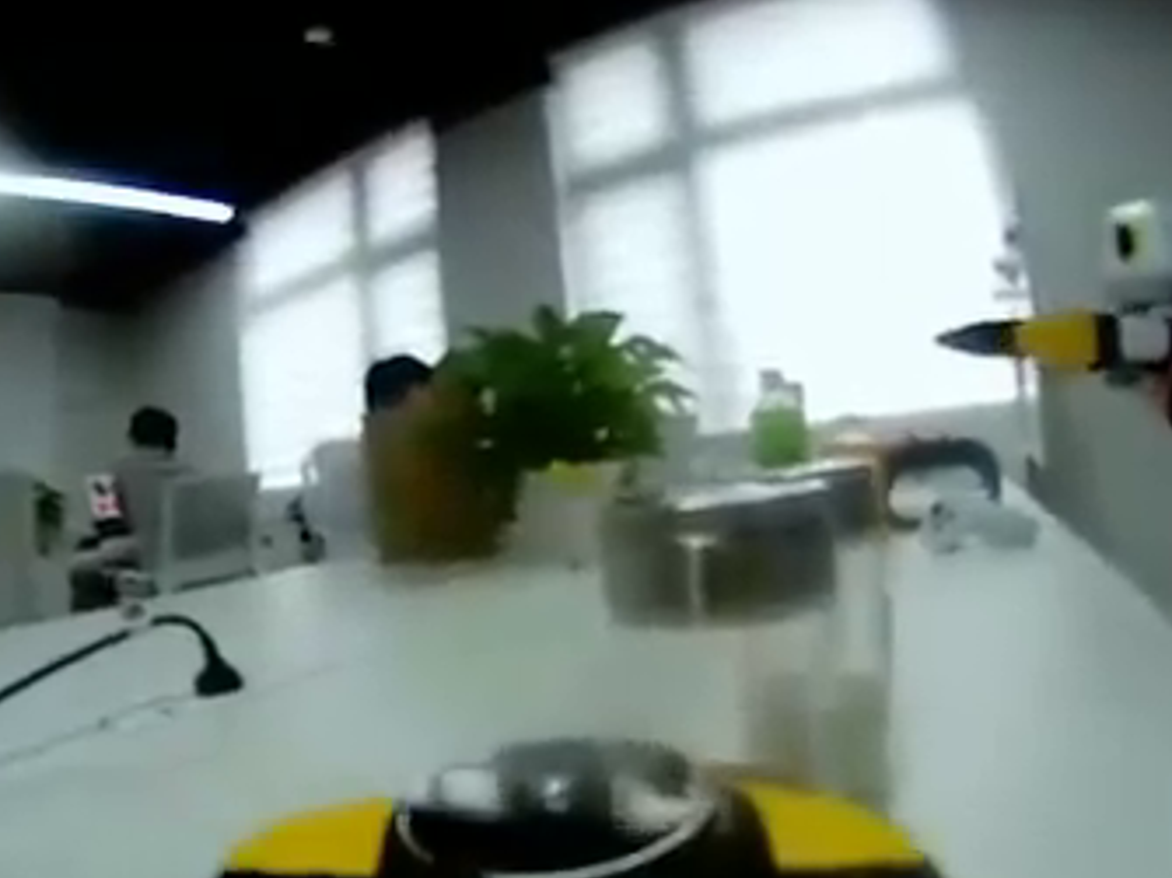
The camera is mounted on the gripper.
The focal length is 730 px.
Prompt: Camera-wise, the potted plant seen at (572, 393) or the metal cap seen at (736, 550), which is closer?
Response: Looks like the metal cap.

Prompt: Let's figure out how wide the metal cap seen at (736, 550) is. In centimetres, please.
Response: Something like 2.7 centimetres.

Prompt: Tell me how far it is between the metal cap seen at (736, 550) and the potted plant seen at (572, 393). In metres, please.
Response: About 0.856 metres apart.

